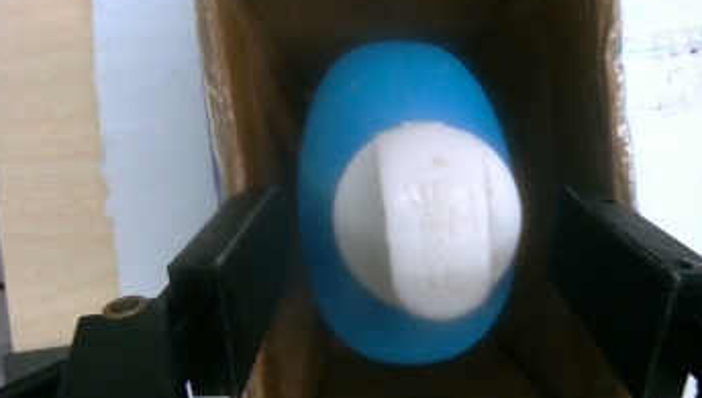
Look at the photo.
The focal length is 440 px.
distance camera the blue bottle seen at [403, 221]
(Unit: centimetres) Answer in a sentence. The camera sees the blue bottle seen at [403, 221] at a depth of 6.7 cm.
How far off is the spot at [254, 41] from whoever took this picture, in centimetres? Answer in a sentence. The camera is separated from the spot at [254, 41] by 14.2 cm.
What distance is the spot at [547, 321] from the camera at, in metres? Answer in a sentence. From the lens, the spot at [547, 321] is about 0.150 m away.
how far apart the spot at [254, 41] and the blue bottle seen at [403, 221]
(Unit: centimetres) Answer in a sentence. distance from the spot at [254, 41] to the blue bottle seen at [403, 221] is roughly 10.0 cm
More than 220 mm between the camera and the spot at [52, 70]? yep
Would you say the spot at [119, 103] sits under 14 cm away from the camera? nope
